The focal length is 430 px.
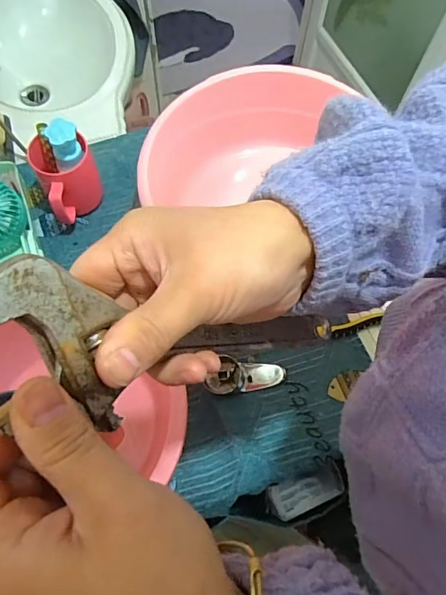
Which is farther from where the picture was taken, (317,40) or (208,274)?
(317,40)

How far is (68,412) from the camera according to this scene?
0.472ft

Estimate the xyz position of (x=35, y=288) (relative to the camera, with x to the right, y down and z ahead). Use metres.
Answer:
(-0.068, -0.003, 0.156)

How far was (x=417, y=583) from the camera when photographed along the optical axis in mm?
227

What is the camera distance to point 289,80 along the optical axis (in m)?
0.62

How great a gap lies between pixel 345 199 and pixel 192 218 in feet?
0.23

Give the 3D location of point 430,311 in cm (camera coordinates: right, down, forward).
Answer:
(12.6, 0.9, 26.5)

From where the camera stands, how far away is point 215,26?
83.21 inches

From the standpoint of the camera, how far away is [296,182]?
20.0cm

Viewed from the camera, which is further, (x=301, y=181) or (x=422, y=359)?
(x=422, y=359)

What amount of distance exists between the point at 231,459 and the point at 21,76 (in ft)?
3.06

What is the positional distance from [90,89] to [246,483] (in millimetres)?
946

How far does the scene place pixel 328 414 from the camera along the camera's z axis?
0.55 m

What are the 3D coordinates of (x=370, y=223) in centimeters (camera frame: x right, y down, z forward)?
(6.6, -3.3, 19.8)

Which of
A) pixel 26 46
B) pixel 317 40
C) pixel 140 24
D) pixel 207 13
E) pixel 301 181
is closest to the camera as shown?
pixel 301 181

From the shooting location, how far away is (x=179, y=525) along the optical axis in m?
0.14

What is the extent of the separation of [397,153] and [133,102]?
1363mm

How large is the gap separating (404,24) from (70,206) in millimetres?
1198

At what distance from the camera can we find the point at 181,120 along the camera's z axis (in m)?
0.62

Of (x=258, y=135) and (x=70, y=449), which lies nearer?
(x=70, y=449)

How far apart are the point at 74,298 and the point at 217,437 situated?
1.305ft

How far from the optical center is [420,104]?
24.0 cm

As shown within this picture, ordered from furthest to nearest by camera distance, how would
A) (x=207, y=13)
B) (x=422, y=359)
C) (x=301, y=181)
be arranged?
1. (x=207, y=13)
2. (x=422, y=359)
3. (x=301, y=181)
